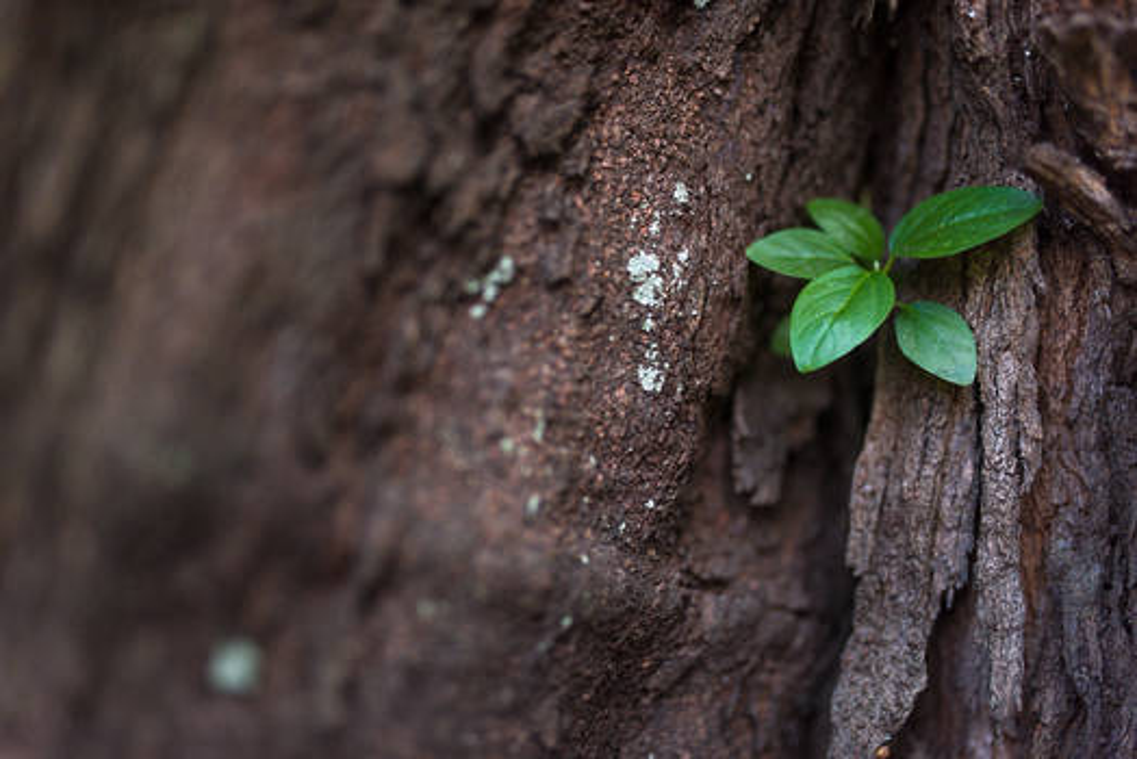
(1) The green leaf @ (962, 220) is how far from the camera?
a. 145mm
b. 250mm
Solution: b. 250mm
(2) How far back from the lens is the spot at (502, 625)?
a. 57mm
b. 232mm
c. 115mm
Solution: b. 232mm
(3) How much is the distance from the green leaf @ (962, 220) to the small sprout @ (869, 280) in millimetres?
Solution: 25mm
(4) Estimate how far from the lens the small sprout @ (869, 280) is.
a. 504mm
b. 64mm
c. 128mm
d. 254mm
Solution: d. 254mm
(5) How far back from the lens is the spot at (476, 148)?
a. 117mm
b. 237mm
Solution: b. 237mm
